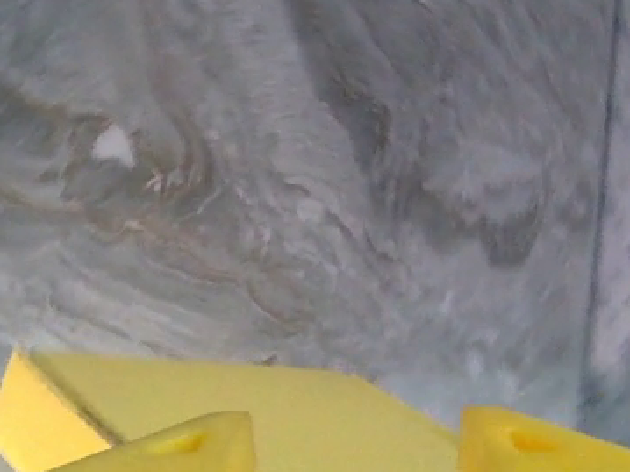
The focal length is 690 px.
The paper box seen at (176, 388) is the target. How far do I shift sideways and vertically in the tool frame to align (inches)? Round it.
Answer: The sideways and vertical offset from the gripper's axis to the paper box seen at (176, 388) is 2 inches to the left and 4 inches down.
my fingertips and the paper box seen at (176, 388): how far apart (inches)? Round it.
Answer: Measured from the fingertips, the paper box seen at (176, 388) is 7 inches away.
